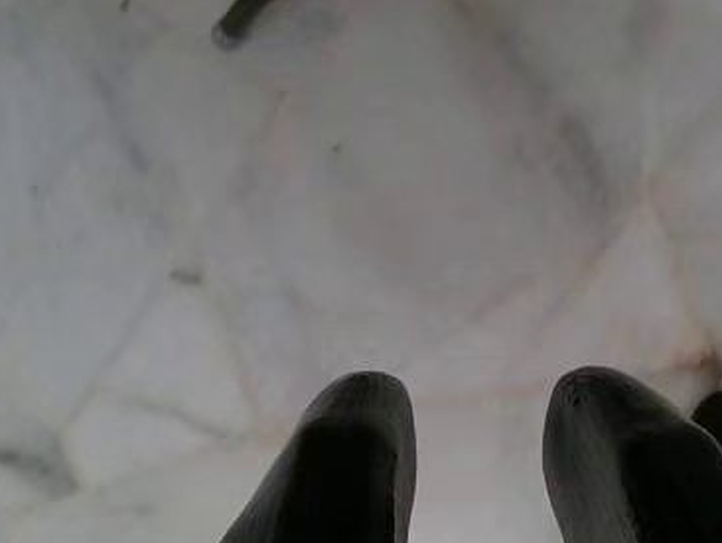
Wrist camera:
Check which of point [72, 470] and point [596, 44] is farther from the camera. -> point [72, 470]
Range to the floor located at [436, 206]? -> 27.2 inches
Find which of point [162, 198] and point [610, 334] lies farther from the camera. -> point [162, 198]
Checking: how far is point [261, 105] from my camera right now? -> 30.2 inches
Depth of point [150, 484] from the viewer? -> 29.4 inches
